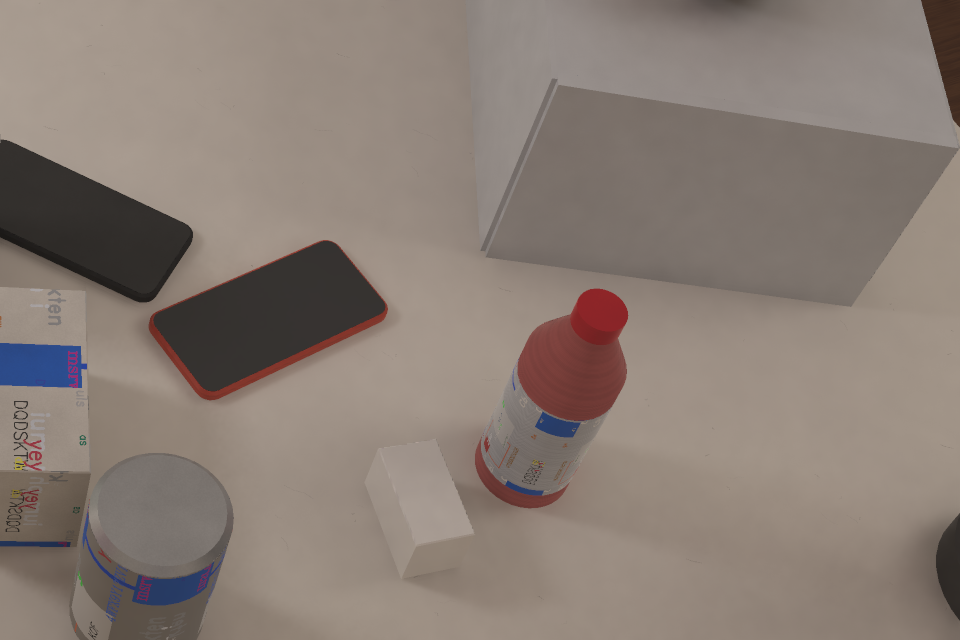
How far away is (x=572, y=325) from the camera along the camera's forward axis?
1.069m

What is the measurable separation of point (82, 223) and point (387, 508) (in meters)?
0.273

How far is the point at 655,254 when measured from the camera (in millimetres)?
1292

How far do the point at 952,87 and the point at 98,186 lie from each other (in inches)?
79.19

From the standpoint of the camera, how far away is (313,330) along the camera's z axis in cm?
120.0

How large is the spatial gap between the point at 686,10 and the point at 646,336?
0.713 ft

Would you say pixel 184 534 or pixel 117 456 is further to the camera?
pixel 117 456

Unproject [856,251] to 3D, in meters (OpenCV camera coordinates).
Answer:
(0.256, -0.047, 1.299)

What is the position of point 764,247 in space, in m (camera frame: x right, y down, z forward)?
(0.192, -0.049, 1.291)

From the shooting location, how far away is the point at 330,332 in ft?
3.945

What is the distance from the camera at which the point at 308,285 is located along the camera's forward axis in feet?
4.004

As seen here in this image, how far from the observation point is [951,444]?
1295mm

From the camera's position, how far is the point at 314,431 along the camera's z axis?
1164 millimetres

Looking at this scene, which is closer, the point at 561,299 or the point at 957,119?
the point at 561,299

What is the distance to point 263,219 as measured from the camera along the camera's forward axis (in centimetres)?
125.5

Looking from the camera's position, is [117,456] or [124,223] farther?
[124,223]

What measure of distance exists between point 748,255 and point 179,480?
1.557 feet

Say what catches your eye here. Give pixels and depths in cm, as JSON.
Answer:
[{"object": "can", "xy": [150, 550], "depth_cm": 96.0}]
